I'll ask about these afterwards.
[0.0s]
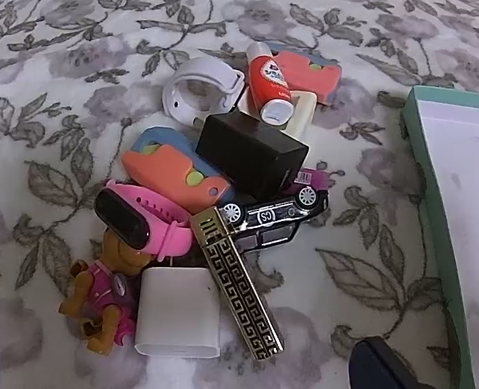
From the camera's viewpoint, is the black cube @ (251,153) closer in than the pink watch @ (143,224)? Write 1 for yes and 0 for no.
0
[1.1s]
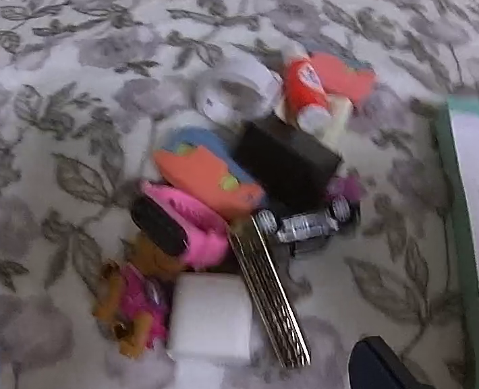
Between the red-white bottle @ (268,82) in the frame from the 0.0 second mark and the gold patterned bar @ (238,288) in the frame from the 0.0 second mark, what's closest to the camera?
the gold patterned bar
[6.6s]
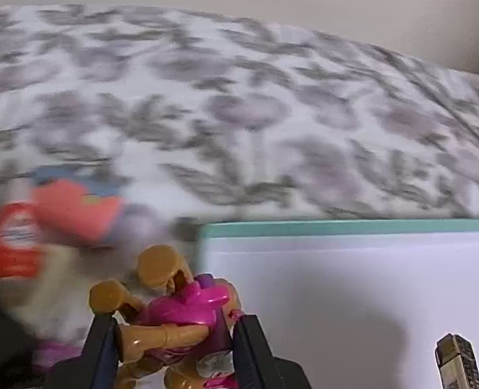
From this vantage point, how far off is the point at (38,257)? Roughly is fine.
approximately 0.21 metres
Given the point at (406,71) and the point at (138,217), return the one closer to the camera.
the point at (138,217)
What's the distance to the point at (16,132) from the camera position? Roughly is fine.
approximately 0.30 metres
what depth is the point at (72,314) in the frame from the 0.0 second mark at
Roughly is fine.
approximately 0.20 metres
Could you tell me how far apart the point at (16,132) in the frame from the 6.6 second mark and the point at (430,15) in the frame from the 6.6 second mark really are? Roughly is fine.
approximately 0.48 metres
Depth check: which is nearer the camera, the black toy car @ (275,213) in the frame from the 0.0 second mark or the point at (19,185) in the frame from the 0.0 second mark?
the black toy car @ (275,213) in the frame from the 0.0 second mark
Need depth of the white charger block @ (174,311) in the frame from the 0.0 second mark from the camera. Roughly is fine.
approximately 0.20 metres
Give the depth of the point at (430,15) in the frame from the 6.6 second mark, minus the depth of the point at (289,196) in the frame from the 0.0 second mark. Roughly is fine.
0.22 metres
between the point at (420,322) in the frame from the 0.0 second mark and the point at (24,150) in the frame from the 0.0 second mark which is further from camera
the point at (24,150) in the frame from the 0.0 second mark
